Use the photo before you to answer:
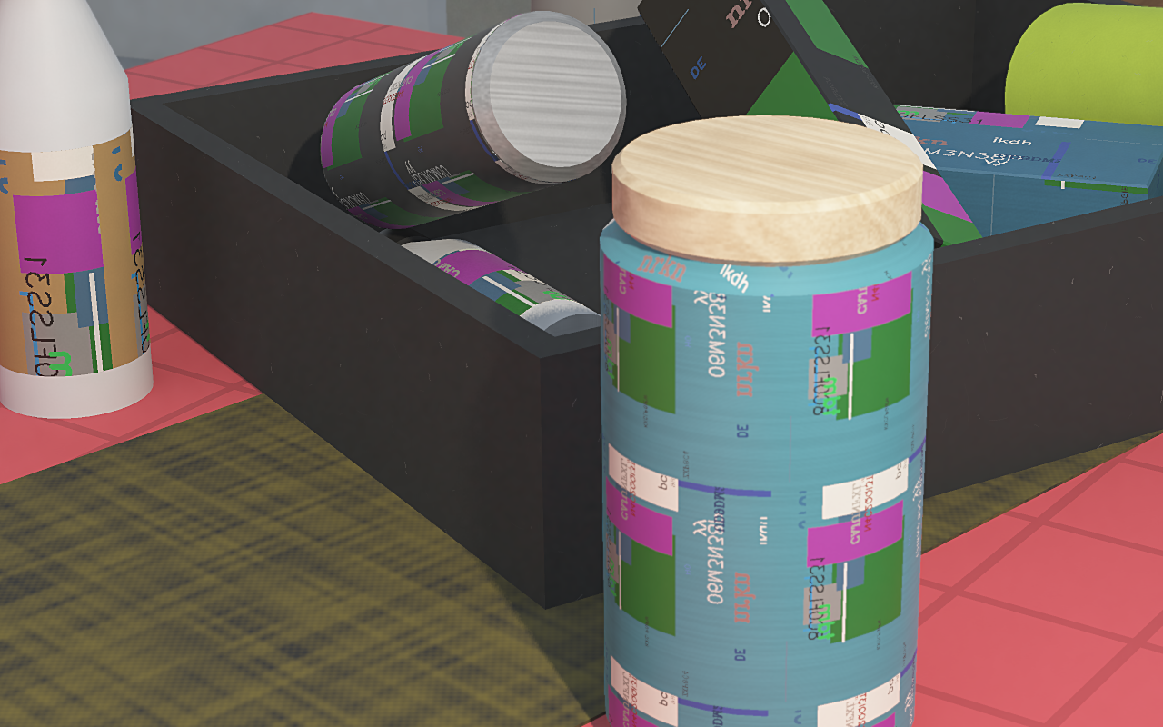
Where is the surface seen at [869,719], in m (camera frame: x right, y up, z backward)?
(0.069, -0.085, -0.596)

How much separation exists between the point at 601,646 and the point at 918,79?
1.564 ft

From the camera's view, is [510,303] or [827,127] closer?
[827,127]

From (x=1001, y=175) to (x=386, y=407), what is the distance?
22.7cm

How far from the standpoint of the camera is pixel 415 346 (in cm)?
72.9

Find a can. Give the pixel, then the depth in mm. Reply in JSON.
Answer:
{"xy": [476, 123], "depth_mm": 755}

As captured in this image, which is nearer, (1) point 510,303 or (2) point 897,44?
(1) point 510,303

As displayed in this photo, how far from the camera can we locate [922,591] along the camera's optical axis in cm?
70.1

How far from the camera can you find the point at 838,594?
1.895ft

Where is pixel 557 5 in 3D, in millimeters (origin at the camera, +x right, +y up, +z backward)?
(-10, 151, -1055)

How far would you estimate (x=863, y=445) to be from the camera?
56.7 centimetres

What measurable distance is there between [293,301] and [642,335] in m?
0.260

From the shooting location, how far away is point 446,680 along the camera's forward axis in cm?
65.5

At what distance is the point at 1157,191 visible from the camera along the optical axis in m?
0.845

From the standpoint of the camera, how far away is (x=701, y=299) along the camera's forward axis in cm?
55.1

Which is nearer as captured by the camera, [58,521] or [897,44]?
[58,521]

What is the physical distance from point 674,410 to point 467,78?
0.223 m

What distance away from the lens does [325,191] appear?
0.945 m
